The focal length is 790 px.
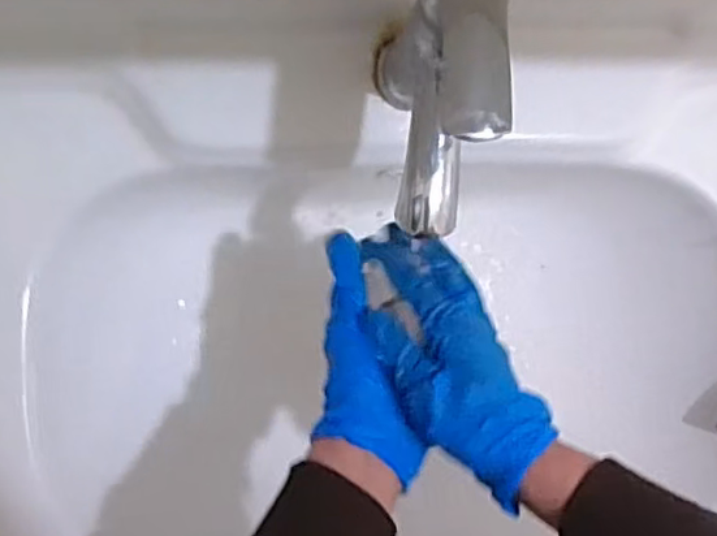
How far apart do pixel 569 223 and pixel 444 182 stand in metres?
0.27

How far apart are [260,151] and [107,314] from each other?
0.18 metres

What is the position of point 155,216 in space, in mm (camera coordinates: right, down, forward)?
(-160, -39, 625)

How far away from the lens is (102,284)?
1.978ft

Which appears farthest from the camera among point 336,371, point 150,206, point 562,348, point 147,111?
point 562,348

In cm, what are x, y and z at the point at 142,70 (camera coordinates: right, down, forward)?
(-14.7, -13.2, 54.5)

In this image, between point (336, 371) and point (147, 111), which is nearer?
point (336, 371)

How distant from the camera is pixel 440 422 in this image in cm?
40.9

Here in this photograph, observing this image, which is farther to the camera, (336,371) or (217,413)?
(217,413)

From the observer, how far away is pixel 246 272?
67.1 cm

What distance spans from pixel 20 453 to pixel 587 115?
47.8 centimetres

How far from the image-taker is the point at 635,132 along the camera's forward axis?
1.971 feet

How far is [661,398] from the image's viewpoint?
0.65m

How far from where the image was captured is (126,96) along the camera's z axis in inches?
21.73

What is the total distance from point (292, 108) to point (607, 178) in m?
0.27

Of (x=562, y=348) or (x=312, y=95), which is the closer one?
(x=312, y=95)

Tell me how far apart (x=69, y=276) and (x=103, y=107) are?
12.6 centimetres

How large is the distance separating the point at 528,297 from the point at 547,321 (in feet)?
0.09

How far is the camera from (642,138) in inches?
23.71

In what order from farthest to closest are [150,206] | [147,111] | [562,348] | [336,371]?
1. [562,348]
2. [150,206]
3. [147,111]
4. [336,371]

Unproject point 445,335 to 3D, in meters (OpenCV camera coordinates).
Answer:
(0.048, 0.038, 0.435)

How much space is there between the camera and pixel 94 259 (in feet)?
1.96

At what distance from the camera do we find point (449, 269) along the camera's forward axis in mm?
475
